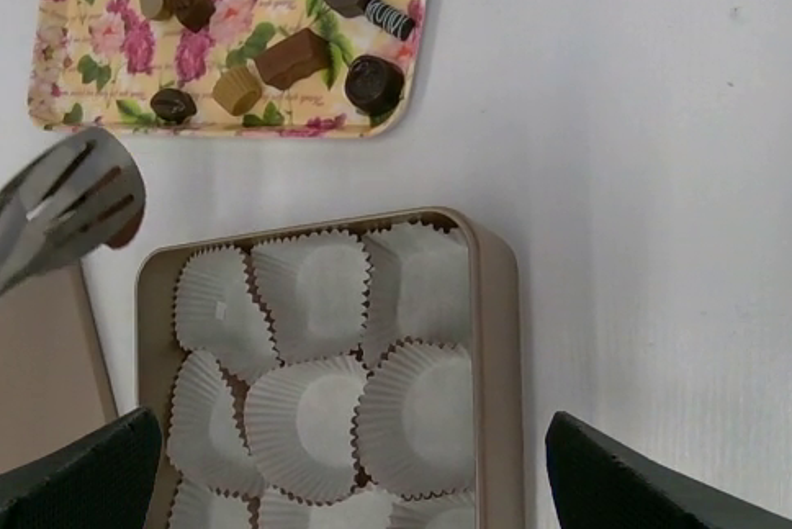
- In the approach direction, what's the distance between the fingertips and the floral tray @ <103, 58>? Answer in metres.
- 0.333 meters
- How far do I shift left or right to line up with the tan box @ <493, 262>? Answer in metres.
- right: 0.055 meters
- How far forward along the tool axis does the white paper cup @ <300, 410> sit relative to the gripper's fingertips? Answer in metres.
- 0.110 meters
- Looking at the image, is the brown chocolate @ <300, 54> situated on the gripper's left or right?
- left
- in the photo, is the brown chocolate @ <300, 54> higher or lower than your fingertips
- higher
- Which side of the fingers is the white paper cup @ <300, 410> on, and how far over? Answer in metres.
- left: 0.031 meters
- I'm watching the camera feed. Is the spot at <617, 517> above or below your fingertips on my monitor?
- below
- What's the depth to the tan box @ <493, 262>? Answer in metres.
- 0.258 meters
